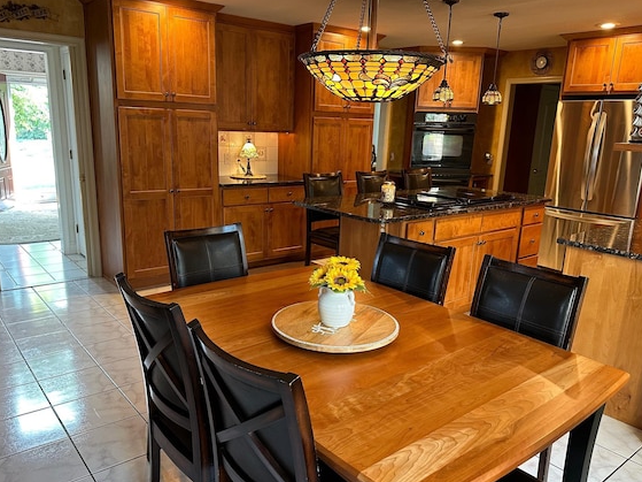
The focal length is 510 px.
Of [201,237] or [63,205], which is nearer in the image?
[201,237]

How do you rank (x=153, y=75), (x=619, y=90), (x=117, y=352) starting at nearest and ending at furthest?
(x=117, y=352) < (x=153, y=75) < (x=619, y=90)

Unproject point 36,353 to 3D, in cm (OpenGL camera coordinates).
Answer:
(-182, -72, -325)

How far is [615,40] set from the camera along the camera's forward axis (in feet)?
16.8

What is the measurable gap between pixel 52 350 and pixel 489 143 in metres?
5.81

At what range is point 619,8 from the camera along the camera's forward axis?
425 cm

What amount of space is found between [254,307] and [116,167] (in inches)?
109

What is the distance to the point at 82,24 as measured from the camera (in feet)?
14.6

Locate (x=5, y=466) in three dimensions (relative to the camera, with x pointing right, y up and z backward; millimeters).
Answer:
(-1356, -967, -2167)

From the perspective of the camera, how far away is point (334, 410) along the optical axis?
4.42ft

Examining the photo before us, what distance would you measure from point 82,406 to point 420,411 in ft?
6.70

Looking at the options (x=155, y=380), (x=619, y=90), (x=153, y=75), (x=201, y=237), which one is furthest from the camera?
(x=619, y=90)

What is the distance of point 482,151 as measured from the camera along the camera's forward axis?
7029 millimetres

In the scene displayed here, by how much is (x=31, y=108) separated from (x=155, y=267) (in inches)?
302

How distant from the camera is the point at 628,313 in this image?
2613mm

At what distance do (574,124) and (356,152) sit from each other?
2.27 meters

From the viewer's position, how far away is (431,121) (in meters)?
6.54

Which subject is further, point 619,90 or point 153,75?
point 619,90

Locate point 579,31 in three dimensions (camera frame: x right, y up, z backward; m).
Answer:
(2.58, 2.09, -5.22)

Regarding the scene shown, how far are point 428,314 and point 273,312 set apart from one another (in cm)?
63

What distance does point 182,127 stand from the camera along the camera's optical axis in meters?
4.53

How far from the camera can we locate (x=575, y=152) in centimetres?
532
